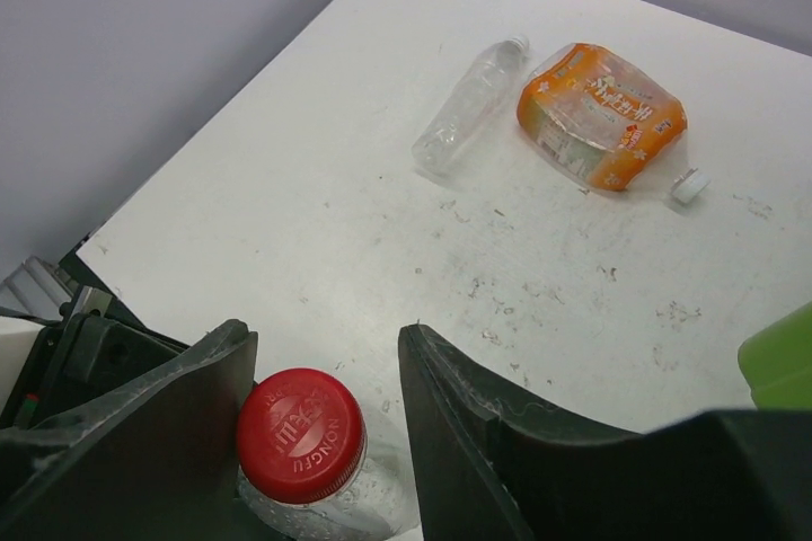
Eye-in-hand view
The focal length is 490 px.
Question: Is the point at (780, 367) less than 0.3 m from where the fingers end? Answer in JSON.
Answer: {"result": false}

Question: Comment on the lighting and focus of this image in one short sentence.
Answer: The lighting is fairly even and slightly dim, and most of the scene is reasonably sharp.

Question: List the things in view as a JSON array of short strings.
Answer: ["dark gripper jaws", "clear bottle with red cap", "clear empty plastic bottle", "crushed bottle with orange label and white cap", "green object", "white table with dark marks"]

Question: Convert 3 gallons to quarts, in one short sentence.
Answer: 3 gallons is equal to 12 quarts.

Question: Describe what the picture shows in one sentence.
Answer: A dark two-jawed gripper is positioned around a clear bottle with a red cap, above a scuffed white table where two more plastic bottles are lying and a green object sits at the right edge.

